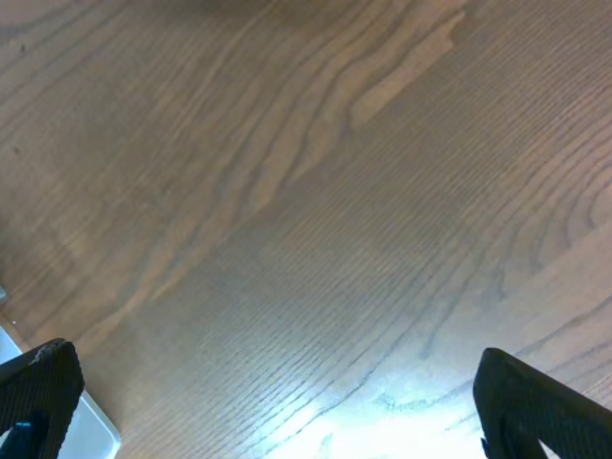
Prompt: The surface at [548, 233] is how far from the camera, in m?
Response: Somewhere near 0.336 m.

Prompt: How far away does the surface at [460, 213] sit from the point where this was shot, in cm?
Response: 33.5 cm.

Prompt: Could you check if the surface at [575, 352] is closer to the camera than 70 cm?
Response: Yes

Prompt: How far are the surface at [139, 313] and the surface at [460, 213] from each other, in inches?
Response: About 10.8 in, straight-line.

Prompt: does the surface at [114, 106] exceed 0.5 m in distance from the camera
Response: No

